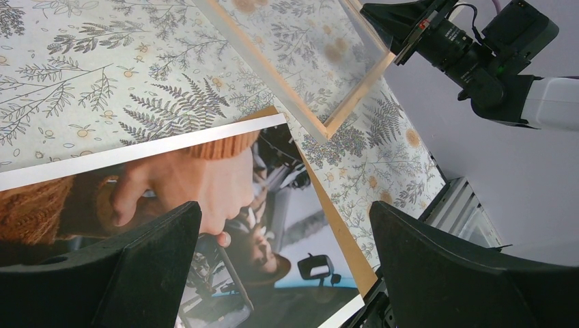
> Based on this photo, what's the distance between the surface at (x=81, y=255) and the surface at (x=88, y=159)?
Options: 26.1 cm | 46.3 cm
26.1 cm
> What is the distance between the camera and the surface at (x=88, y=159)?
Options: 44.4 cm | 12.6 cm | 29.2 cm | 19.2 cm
29.2 cm
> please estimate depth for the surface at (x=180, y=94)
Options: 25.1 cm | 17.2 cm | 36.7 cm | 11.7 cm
36.7 cm
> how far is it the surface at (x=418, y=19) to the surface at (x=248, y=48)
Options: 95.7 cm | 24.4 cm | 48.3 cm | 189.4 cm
24.4 cm
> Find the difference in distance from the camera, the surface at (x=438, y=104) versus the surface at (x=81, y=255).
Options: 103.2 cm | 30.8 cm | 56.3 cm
56.3 cm
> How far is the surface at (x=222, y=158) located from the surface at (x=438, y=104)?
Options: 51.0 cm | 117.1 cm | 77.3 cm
51.0 cm
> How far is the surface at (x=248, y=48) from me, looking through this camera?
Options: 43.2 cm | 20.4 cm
43.2 cm
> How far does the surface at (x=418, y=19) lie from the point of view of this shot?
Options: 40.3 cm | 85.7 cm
40.3 cm
